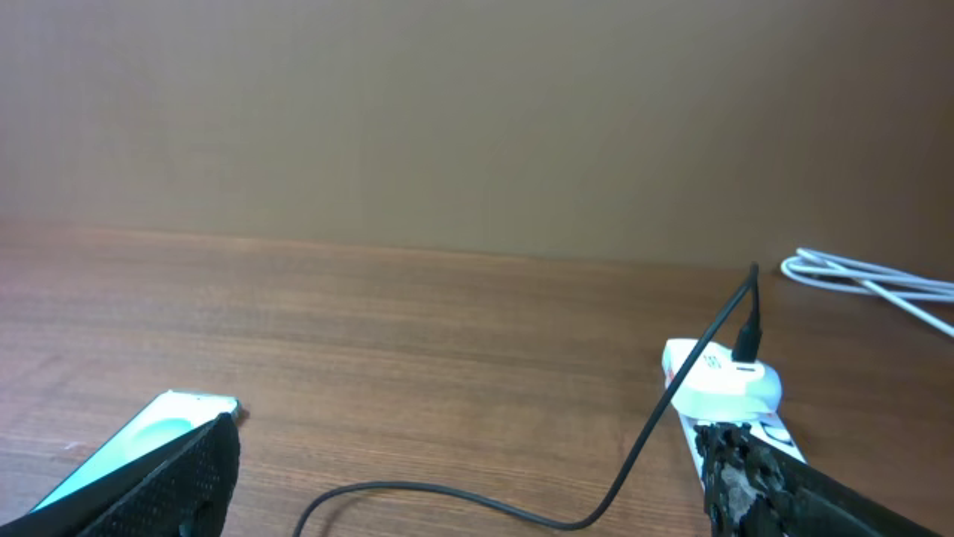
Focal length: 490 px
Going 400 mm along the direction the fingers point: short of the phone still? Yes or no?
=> No
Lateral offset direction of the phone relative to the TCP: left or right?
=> left
